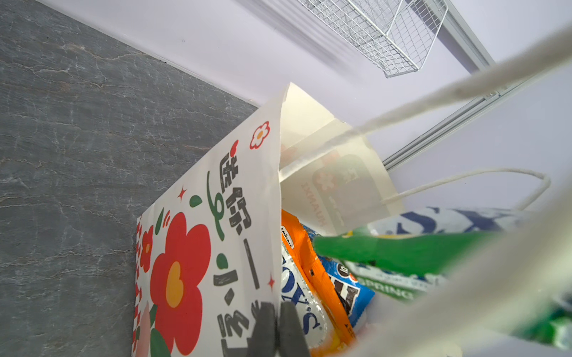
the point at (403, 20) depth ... 0.534 meters
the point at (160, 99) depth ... 0.443 meters
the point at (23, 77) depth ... 0.316 meters
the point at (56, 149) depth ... 0.299 meters
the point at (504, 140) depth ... 0.707 meters
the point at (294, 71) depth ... 0.600 meters
